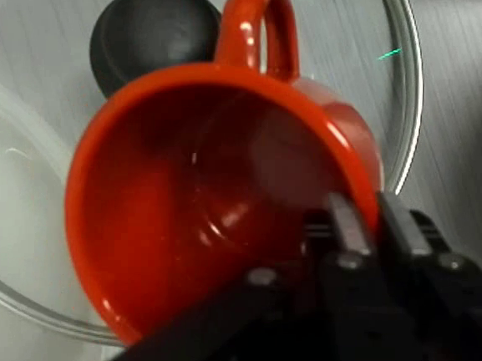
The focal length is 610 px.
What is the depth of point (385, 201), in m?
0.164
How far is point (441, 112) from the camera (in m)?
0.312
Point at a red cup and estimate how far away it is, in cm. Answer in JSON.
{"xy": [220, 148], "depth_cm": 22.1}
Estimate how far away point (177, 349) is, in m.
0.100
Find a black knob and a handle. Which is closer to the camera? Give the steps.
Black knob: pixel (157, 25), depth ≈ 25.1 cm
Handle: pixel (257, 4), depth ≈ 18.0 cm
Compare the depths: 18.0 < 25.1
Answer: handle
